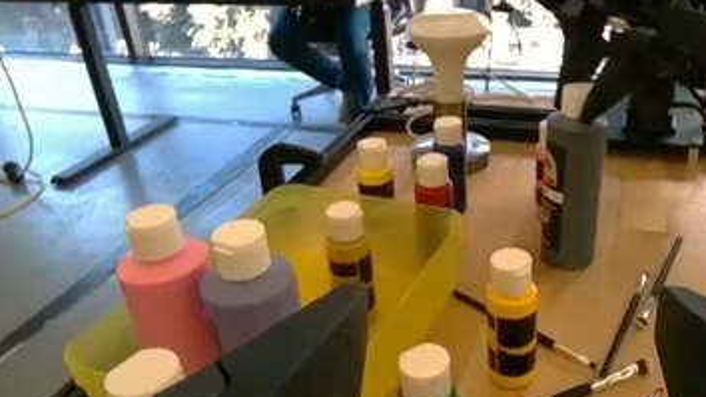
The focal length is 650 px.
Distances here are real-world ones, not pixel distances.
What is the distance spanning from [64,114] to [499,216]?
3.436 metres

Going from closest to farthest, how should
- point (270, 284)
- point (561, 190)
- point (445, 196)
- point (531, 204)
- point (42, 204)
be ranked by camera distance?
point (270, 284) → point (561, 190) → point (445, 196) → point (531, 204) → point (42, 204)

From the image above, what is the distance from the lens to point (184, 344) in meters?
0.381

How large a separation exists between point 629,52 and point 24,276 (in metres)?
2.254

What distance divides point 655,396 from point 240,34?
142.38 inches

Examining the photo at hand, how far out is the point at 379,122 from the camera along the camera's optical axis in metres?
0.881

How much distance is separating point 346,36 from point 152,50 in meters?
1.953

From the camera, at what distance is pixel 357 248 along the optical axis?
1.624 feet

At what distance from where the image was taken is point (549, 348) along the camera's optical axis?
0.473m

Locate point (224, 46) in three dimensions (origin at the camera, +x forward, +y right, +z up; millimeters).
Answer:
(3854, -719, 870)

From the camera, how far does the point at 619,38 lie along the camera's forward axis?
460mm

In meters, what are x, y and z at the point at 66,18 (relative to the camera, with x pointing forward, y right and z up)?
(4.048, -1.648, 1.050)

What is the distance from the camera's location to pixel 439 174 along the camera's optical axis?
55.8cm

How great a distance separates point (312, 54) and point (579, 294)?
2387 millimetres

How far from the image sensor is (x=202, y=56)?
3.950 m

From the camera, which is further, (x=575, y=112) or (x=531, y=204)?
(x=531, y=204)

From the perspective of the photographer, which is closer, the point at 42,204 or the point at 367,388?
the point at 367,388

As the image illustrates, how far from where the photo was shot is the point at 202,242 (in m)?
0.391

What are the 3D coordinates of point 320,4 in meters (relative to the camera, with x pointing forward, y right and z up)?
(2.104, -0.098, 0.619)

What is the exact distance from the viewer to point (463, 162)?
25.42 inches

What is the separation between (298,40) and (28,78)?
2.180 metres

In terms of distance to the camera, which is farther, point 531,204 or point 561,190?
point 531,204

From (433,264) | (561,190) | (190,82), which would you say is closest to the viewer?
(433,264)
